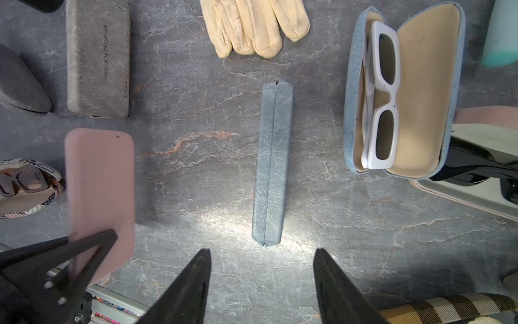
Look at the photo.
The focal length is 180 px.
Query: Looking at this frame, how far are the fingertips from the blue-grey closed case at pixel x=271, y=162?
Result: Around 10.5 centimeters.
